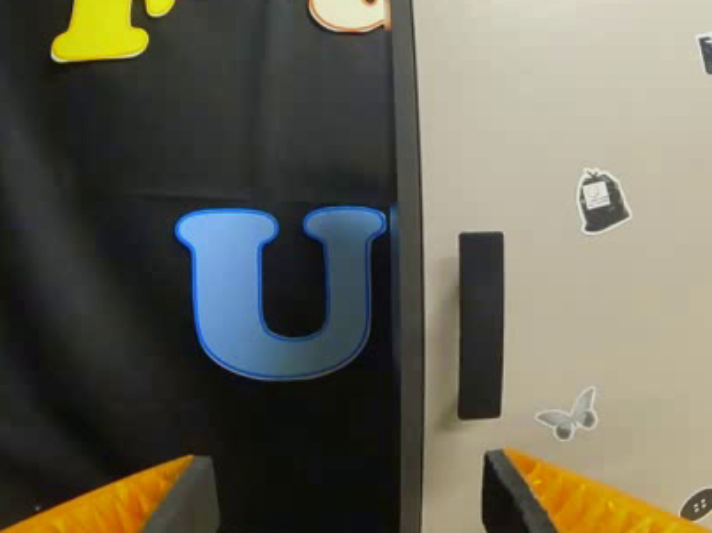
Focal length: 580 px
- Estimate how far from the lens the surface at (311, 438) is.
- Estimated at 33.4 inches.
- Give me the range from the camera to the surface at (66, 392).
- That's 32.3 inches.
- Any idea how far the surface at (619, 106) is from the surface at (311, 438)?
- ~27.7 inches
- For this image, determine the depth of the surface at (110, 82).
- The depth is 31.6 inches.
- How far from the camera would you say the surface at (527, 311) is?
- It's about 15.0 inches away.
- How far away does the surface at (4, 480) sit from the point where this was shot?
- It's roughly 32.3 inches from the lens.
